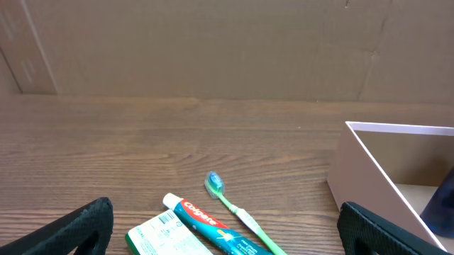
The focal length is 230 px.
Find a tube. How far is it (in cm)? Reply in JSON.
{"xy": [232, 243], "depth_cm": 24.8}
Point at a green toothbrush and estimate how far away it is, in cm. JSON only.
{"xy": [215, 186], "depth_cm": 31.8}
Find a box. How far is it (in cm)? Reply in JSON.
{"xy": [393, 163], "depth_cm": 33.4}
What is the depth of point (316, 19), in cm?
52.2
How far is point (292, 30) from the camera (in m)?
0.53
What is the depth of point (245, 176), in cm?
36.3
